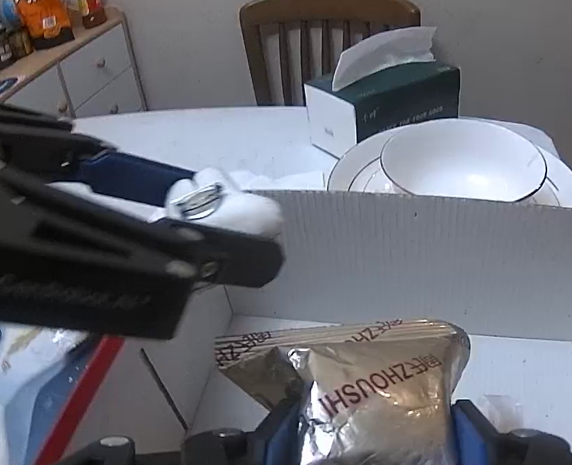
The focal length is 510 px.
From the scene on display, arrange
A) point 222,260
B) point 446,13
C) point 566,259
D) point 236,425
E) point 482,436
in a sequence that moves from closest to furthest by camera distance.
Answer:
point 482,436, point 222,260, point 566,259, point 236,425, point 446,13

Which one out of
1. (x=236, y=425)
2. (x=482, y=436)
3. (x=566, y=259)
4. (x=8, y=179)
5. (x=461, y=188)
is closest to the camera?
(x=482, y=436)

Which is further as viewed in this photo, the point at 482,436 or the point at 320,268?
the point at 320,268

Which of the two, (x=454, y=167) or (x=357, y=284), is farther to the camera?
(x=454, y=167)

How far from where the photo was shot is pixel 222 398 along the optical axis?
31.7 cm

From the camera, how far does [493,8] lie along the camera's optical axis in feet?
3.403

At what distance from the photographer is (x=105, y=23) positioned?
1.263 m

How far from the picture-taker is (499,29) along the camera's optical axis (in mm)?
1064

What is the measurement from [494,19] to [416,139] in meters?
0.886

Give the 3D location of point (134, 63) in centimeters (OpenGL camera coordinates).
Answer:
(-44.5, 48.7, -138.4)

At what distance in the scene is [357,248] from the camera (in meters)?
0.307

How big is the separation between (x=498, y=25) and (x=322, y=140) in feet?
2.572

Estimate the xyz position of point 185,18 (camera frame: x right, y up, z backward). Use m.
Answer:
(-0.283, 0.566, -1.268)

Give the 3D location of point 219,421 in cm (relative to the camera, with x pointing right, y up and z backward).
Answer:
(-4.4, -11.6, -30.3)

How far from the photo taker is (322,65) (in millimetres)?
1241

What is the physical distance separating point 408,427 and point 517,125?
0.518m

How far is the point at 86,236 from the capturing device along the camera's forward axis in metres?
0.117

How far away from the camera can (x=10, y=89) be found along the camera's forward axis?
94.9 cm

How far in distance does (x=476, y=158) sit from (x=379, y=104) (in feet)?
0.468

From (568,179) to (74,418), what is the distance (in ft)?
1.224

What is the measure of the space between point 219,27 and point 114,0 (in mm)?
329

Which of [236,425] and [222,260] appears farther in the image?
[236,425]

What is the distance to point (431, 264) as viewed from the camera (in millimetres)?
297
